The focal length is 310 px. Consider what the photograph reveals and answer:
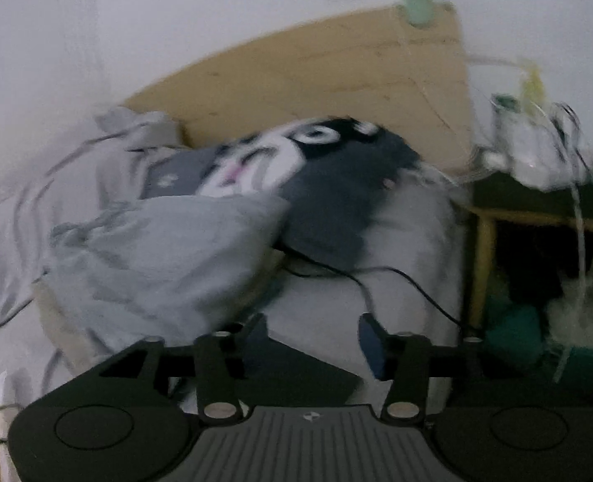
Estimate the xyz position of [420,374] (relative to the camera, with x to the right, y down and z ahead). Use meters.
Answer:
(0.031, 0.034, 0.069)

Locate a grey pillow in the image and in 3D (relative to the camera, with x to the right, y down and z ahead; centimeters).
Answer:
[165, 256], at (-15.7, 1.8, 35.1)

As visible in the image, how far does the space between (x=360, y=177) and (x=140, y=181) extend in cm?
61.0

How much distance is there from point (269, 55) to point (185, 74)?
34.3 centimetres

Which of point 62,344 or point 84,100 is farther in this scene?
point 84,100

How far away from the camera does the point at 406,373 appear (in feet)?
0.230

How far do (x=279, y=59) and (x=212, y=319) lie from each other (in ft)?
2.270

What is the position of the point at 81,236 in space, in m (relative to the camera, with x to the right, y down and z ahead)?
(-0.323, -0.008, 0.385)

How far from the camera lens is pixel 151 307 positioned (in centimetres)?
27.3

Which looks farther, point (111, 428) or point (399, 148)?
point (399, 148)

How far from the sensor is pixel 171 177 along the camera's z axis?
730mm

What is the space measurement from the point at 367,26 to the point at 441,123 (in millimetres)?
278

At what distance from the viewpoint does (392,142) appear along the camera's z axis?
1.919 ft

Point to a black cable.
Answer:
(407,277)

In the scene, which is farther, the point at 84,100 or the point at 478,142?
the point at 84,100

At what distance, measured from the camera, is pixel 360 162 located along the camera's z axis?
0.474 metres

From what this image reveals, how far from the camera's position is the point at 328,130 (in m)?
0.502

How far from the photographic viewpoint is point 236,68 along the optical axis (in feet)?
2.576

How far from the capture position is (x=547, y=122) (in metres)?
0.358

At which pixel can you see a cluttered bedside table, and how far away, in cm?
(559, 214), 30.1 cm

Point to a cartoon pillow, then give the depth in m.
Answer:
(311, 160), 0.446 m
